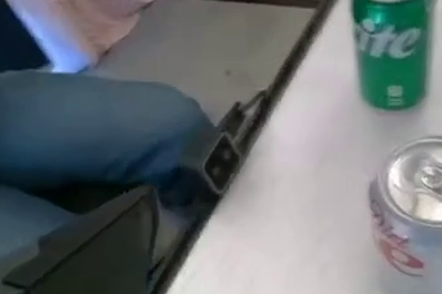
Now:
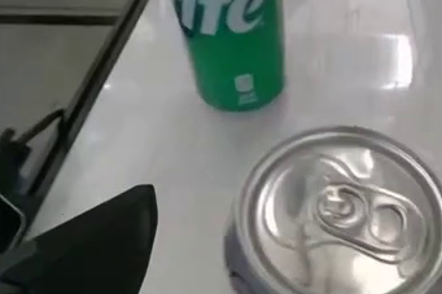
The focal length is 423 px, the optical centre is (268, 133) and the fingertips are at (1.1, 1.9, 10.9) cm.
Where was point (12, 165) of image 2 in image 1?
[236, 125]
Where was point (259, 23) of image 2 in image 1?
[412, 53]
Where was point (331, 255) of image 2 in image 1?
[422, 198]
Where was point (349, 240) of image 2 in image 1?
[433, 193]
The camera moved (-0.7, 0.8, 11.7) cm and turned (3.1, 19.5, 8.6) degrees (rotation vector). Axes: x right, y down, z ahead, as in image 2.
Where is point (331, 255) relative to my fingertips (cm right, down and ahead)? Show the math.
Match in image 1: (422, 198)
Lens distortion: too large to triangulate
Depth by eye: about 10.0 cm
Right of the camera = (x - centre x) * depth / focal length = (331 - 268) * 10.0 / 423 = 1.5 cm
Down from the camera = (y - centre y) * depth / focal length = (255 - 133) * 10.0 / 423 = 2.9 cm
From the fingertips = (right, down, depth) - fingertips = (1.5, 2.9, 10.0) - (1.1, 1.9, 10.9) = (0.4, 1.0, -0.9) cm
Would closing now pinch that exact spot? yes
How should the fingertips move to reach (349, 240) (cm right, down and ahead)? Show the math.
Match in image 1: (433, 193)
Lens distortion: small
With the camera's turn undone = (433, 193) rotated by (-3.1, -19.5, -8.6) degrees = (291, 198)
Shift in x = 291 - 349 = -58 px
Pixels from centre = 291 - 268 = 23 px
Depth = (focal length * move right - pixels from centre * move ahead) / shift = (423 * (-0.7) - 23 * 11.7) / (-58) = (-296.1 - 269.1) / (-58) = -565.2 / (-58) = 9.7 cm
Right of the camera = (x - centre x) * depth / focal length = (349 - 268) * 9.7 / 423 = 1.9 cm
Down from the camera = (y - centre y) * depth / focal length = (240 - 133) * 9.7 / 423 = 2.5 cm
From the fingertips = (right, down, depth) - fingertips = (1.9, 2.5, 9.7) - (1.1, 1.9, 10.9) = (0.8, 0.6, -1.2) cm
Would closing now pinch that exact spot? yes
